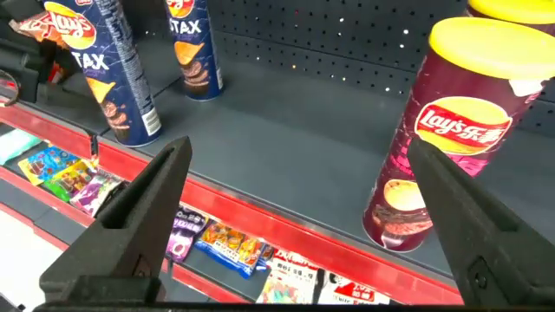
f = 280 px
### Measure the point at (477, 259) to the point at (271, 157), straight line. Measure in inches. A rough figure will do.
Around 12 inches.

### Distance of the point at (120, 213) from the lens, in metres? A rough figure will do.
Around 0.09 metres.

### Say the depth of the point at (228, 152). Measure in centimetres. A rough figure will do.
Around 39 centimetres.

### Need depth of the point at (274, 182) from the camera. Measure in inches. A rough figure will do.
Around 14 inches.

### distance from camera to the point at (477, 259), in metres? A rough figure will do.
Around 0.08 metres.

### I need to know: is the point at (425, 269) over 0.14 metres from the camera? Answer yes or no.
Yes.

